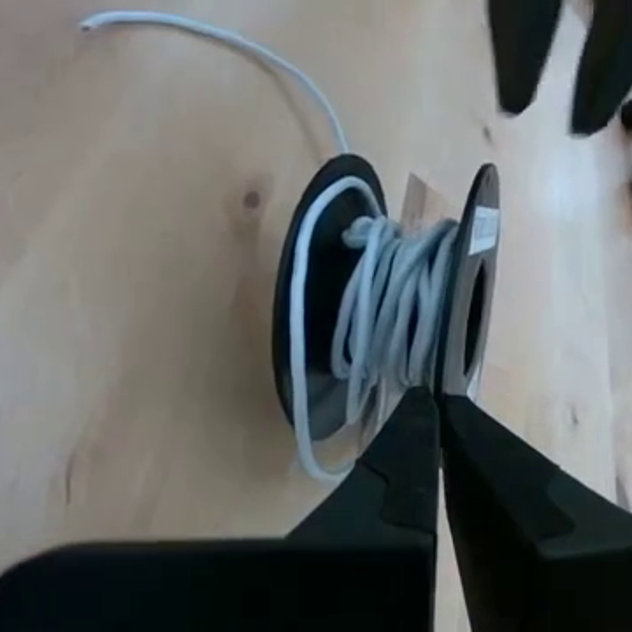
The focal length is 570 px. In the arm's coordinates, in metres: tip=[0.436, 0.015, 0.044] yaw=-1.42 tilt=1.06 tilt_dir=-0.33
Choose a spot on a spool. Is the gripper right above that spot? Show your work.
Spool: pixel (462, 336)
Where the gripper would land: (308, 466)
Offset right in the image ≈ 0.001 m
Offset up in the image ≈ 0.016 m
Image right, in the arm's axes = (cos(yaw), sin(yaw)) = (cos(-1.42), sin(-1.42)) = (0.150, -0.989)
Image up, in the arm's axes = (-sin(yaw), cos(yaw)) = (0.989, 0.150)
Move = offset right · image right + offset up · image up = 0.001 · (0.150, -0.989) + 0.016 · (0.989, 0.150) = (0.016, 0.001) m
New position = tip + move = (0.436, 0.015) + (0.016, 0.001) = (0.452, 0.016) m
Length of the move = √(0.016² + 0.001²) = 0.016 m
Lined up (within 0.02 m)? 0.016 < 0.02, so yes
